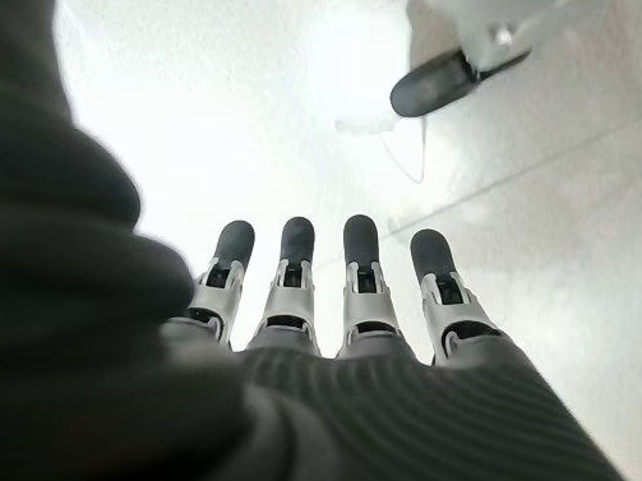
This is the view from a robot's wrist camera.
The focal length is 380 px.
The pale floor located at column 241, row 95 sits 570 millimeters from the camera.
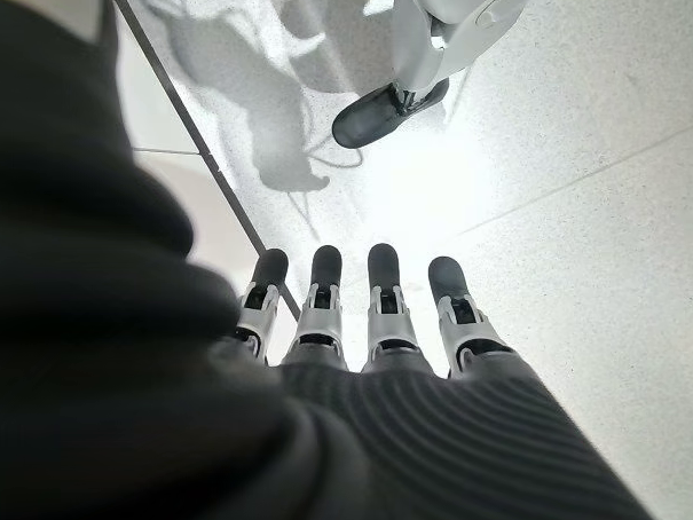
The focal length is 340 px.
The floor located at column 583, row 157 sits 509 millimeters from the camera.
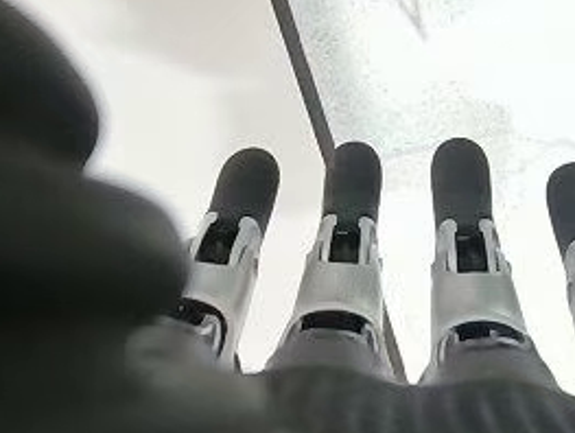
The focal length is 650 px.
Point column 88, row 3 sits 280 millimeters from the camera.
